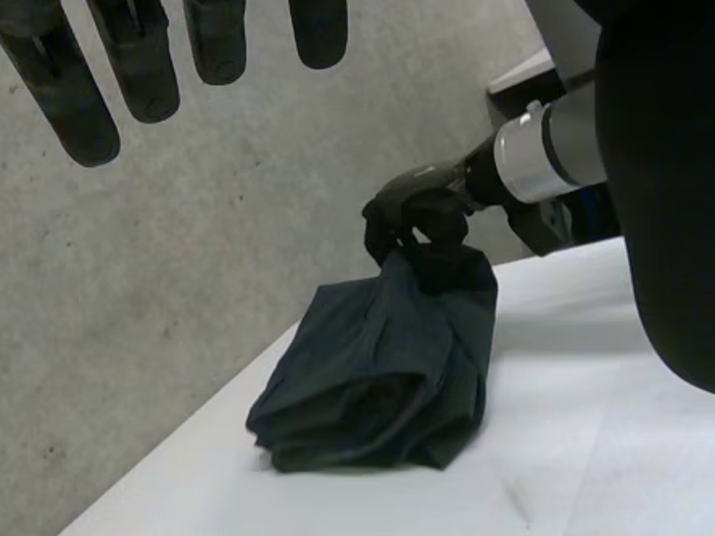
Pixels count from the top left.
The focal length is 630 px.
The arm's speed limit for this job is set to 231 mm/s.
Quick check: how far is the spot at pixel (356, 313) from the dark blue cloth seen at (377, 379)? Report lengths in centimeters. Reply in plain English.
A string stretched from the spot at pixel (356, 313) to the dark blue cloth seen at (377, 379) would measure 7.6 cm.

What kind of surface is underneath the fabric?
The fabric is over a smooth white tabletop.

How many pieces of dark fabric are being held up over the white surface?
Just one.

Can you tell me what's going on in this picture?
A black robotic hand is gripping a dark, folded cloth at a white table, with a speckled grey floor beyond and black fingers at the top edge of the view.

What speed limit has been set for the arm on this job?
The arm's speed limit is set to 231 mm/s.

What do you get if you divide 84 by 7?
84 divided by 7 is 12.

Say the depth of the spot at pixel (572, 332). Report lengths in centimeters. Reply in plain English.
The camera's distance to the spot at pixel (572, 332) comes out to 55.2 cm.

